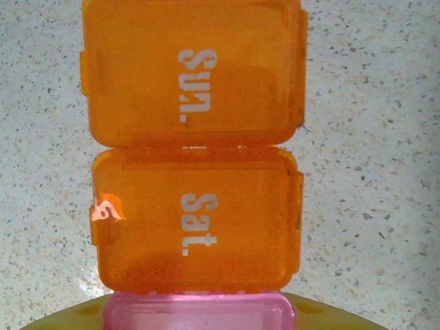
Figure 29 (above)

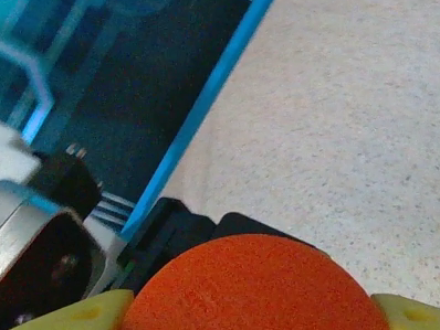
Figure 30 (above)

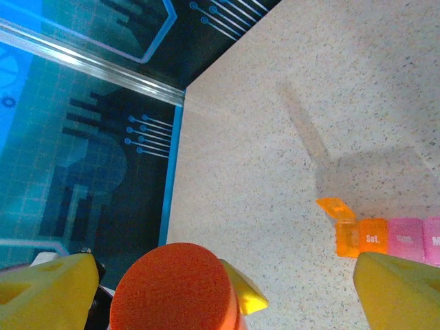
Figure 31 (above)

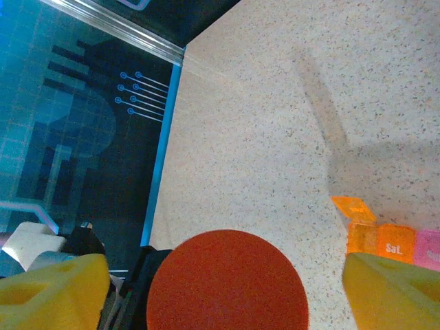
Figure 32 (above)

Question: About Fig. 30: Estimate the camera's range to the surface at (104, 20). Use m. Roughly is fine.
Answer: 0.68 m

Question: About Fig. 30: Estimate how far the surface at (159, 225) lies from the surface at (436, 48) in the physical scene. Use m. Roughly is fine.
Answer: 0.36 m

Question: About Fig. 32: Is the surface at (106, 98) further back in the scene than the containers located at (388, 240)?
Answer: Yes

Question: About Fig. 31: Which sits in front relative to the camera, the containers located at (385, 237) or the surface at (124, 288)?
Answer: The surface at (124, 288)

